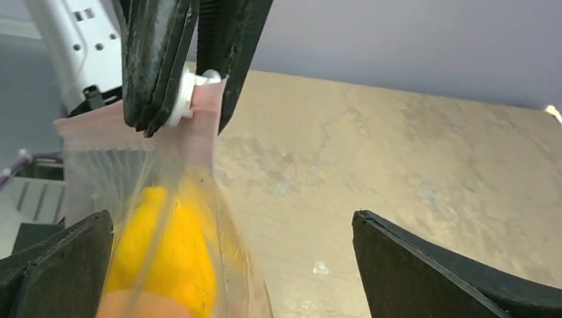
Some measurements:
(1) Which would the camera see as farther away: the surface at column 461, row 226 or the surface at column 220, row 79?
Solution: the surface at column 461, row 226
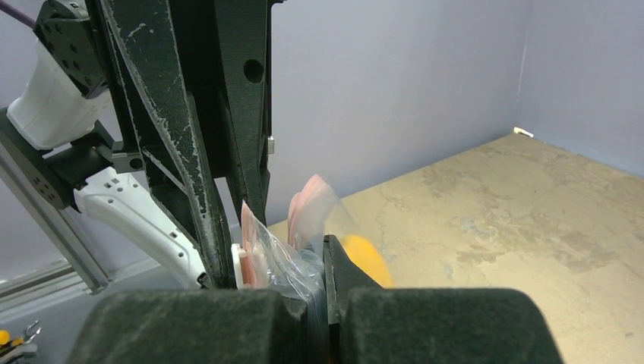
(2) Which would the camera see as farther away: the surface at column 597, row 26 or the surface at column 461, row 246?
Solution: the surface at column 597, row 26
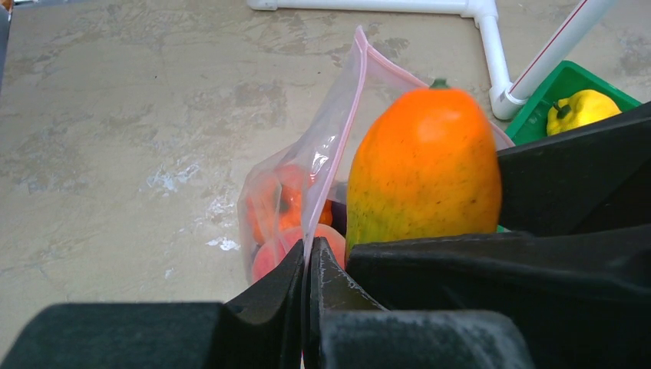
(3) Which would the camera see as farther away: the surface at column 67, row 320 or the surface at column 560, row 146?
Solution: the surface at column 560, row 146
